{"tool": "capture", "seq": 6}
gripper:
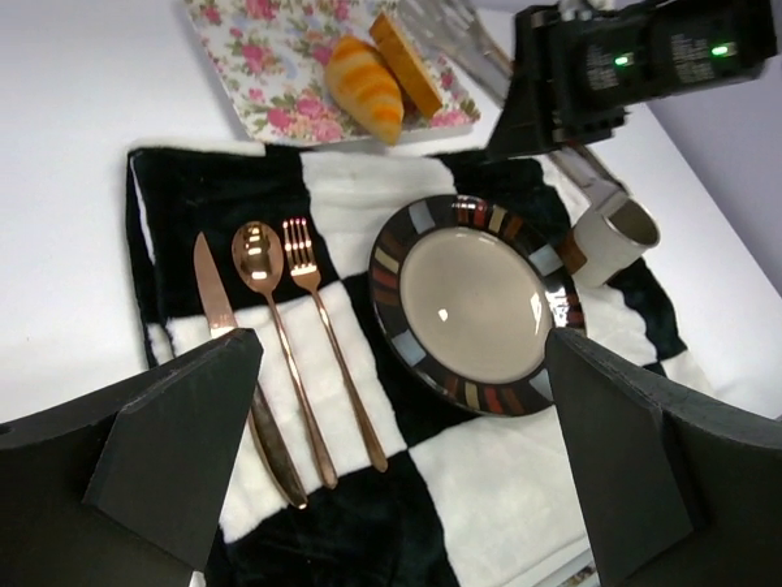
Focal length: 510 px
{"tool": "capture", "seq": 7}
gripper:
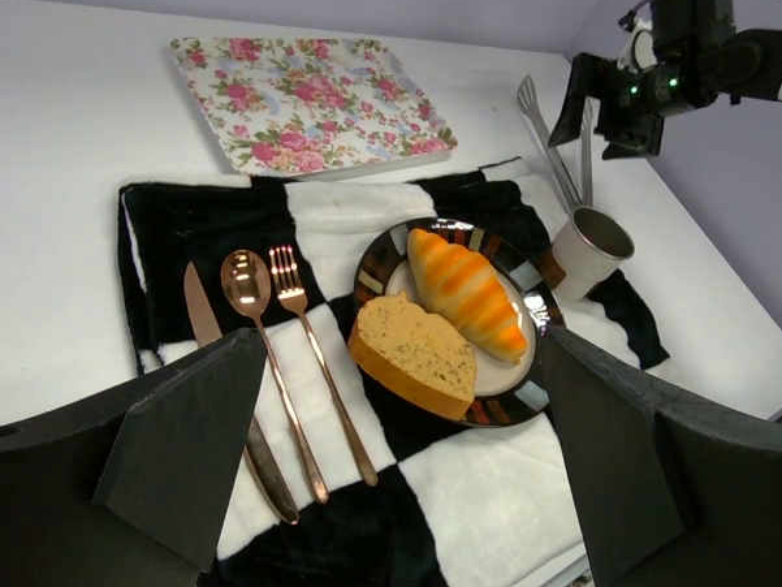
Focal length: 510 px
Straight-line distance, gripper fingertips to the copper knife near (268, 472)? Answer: It's 254 millimeters.
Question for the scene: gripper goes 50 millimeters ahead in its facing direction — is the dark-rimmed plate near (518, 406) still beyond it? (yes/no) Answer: yes
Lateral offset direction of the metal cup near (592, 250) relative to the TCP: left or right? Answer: That's right.
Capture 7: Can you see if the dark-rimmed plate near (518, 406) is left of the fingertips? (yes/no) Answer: no
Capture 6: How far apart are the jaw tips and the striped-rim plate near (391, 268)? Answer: I estimate 296 millimeters.
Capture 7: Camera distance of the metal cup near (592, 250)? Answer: 513 millimeters or so.
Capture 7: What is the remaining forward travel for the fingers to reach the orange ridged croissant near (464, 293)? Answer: 197 millimeters in the pointing direction.
